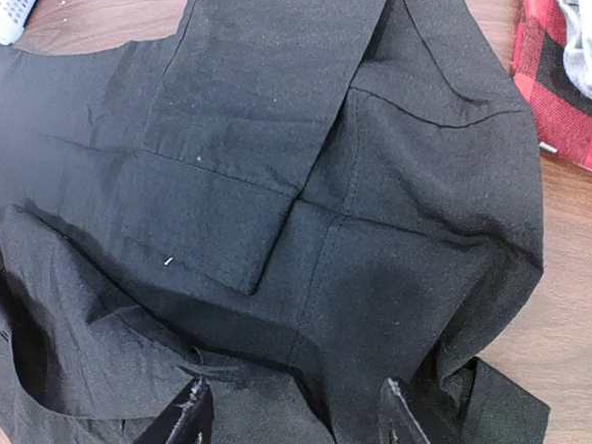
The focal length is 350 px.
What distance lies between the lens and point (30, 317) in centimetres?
19.9

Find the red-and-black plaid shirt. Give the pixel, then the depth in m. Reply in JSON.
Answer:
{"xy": [562, 91], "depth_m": 0.125}

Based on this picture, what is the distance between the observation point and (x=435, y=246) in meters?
0.138

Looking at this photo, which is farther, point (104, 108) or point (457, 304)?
point (104, 108)

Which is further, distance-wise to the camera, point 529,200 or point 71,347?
point 71,347

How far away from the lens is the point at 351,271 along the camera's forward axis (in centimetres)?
14.7

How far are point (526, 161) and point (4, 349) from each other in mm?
357

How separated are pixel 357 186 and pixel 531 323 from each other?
10.7 centimetres

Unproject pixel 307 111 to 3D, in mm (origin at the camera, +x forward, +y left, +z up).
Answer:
(164, -6, 54)

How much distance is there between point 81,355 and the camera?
0.164 metres

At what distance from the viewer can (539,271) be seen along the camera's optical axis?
0.352 ft

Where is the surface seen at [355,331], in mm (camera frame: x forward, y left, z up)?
(139, -25, -46)

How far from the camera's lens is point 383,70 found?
6.21 inches

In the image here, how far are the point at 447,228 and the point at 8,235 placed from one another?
290 millimetres

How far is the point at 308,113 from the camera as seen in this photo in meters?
0.164

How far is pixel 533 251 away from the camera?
106mm

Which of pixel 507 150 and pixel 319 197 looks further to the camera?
pixel 319 197

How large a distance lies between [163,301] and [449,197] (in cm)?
15.1
